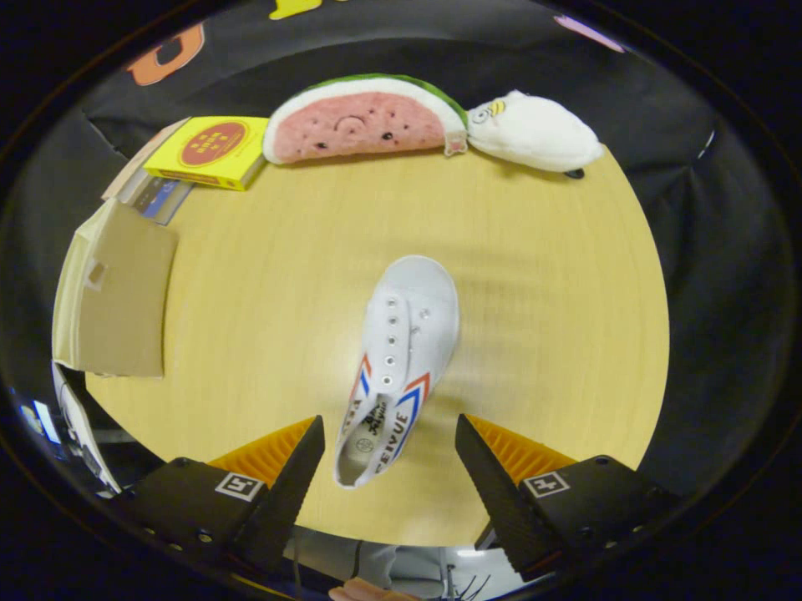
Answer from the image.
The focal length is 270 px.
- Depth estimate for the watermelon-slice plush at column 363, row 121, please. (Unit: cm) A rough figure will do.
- 25 cm.
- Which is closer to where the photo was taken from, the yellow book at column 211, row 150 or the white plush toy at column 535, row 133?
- The white plush toy.
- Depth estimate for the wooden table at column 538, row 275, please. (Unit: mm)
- 260 mm.
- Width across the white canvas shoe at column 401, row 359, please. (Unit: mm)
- 63 mm.
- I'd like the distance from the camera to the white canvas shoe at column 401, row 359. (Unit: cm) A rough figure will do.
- 20 cm.
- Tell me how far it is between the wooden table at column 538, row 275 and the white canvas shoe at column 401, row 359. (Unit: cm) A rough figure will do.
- 18 cm.
